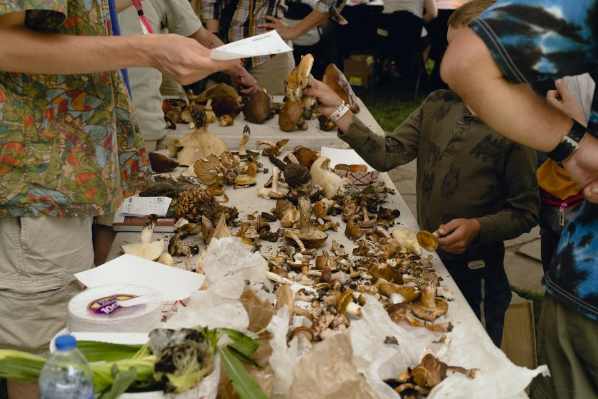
Operator: Camera-wise, the bolete mushroom at pixel (195,142) or the book on table, which is closer?
Robot: the book on table
Operator: closer one? the surface at (139,76) / the surface at (541,16)
Robot: the surface at (541,16)
Operator: Need depth of the cardboard box at pixel (519,333) from the camera. No need to be exact.
Robot: 280 cm
Operator: Report the depth value at the brown mushroom cap at pixel (341,86). No need to be exact.
Robot: 314 cm
